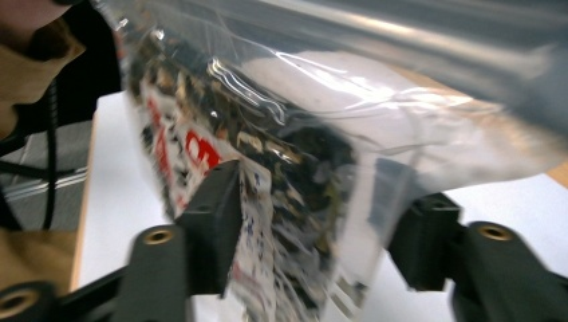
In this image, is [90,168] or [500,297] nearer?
[500,297]

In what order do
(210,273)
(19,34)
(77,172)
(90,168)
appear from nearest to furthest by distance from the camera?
(210,273), (19,34), (90,168), (77,172)

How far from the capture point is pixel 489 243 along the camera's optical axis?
0.207ft

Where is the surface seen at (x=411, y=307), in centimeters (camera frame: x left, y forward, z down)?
(-10.3, 23.2, 11.7)

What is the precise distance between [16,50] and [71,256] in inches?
9.34

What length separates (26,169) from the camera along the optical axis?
123.4 cm

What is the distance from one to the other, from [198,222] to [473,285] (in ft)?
0.208

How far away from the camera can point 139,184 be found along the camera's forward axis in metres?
0.356

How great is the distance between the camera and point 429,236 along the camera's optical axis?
7.4cm

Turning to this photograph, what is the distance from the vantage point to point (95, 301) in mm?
63

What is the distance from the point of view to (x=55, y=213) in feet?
3.805

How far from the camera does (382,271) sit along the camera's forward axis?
25.4cm

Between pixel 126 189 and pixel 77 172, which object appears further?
pixel 77 172

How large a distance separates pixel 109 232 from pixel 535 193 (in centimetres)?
46.3

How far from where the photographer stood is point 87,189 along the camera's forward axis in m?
0.355

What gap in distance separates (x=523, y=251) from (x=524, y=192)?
1.094ft

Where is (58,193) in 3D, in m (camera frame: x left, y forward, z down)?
(0.961, 1.233, 0.140)
